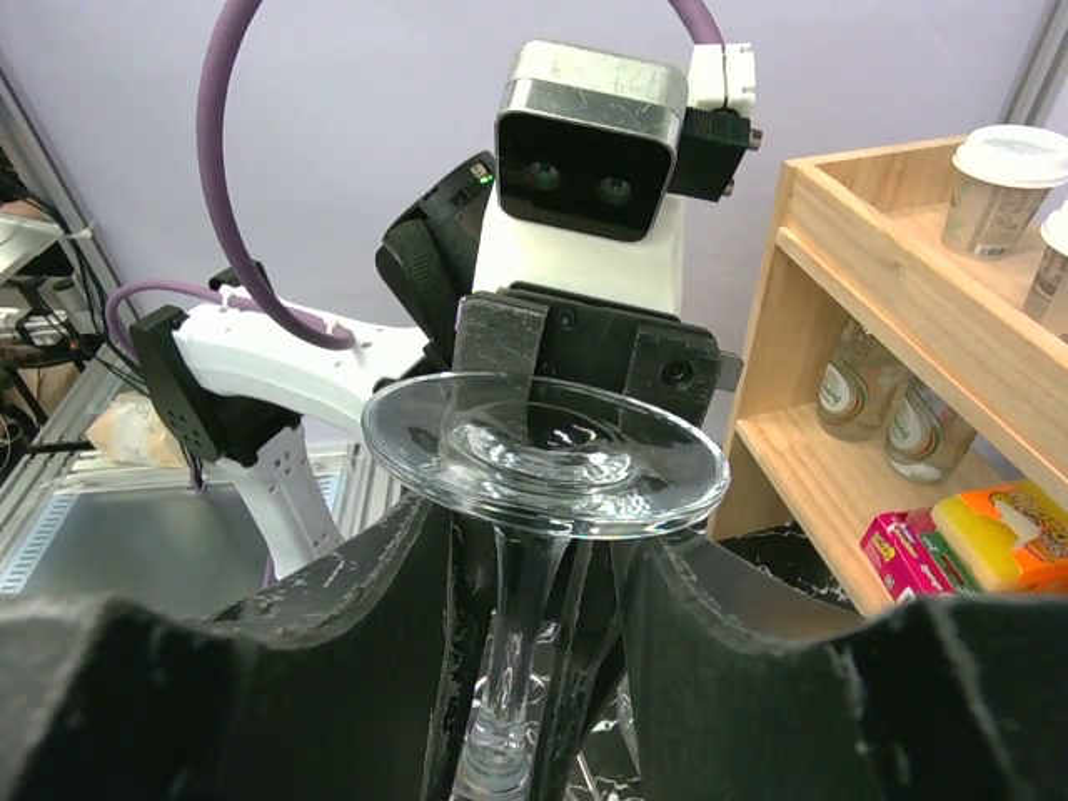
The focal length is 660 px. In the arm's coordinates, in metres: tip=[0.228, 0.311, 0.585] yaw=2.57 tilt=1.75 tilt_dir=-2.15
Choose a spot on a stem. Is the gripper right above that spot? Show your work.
Stem: pixel (528, 558)
Where the gripper would land: (532, 492)
Gap right in the image ≈ 0.000 m
Gap up in the image ≈ -0.018 m
Image right, in the arm's axes = (cos(yaw), sin(yaw)) = (cos(2.57), sin(2.57)) = (-0.841, 0.541)
Image up, in the arm's axes = (-sin(yaw), cos(yaw)) = (-0.541, -0.841)
Move = gap right × image right + gap up × image up = 0.000 × (-0.841, 0.541) + (-0.018) × (-0.541, -0.841) = (0.010, 0.015) m
Goal = tip + move = (0.228, 0.311) + (0.010, 0.015) = (0.238, 0.326) m
Distance to move = √(0.010² + 0.015²) = 0.018 m
Lined up (within 0.02 m)? 0.018 < 0.02, so yes
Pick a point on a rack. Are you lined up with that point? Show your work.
Rack: pixel (855, 242)
Where the gripper would land: (532, 492)
Gap right in the image ≈ 0.222 m
Gap up in the image ≈ 0.317 m
Image right, in the arm's axes = (cos(yaw), sin(yaw)) = (cos(2.57), sin(2.57)) = (-0.841, 0.541)
Image up, in the arm's axes = (-sin(yaw), cos(yaw)) = (-0.541, -0.841)
Move = gap right × image right + gap up × image up = 0.222 × (-0.841, 0.541) + 0.317 × (-0.541, -0.841) = (-0.358, -0.146) m
Goal = tip + move = (0.228, 0.311) + (-0.358, -0.146) = (-0.130, 0.165) m
Distance to move = √((-0.358)² + (-0.146)²) = 0.387 m
Lined up (within 0.02 m)? 0.387 ≥ 0.02, so no
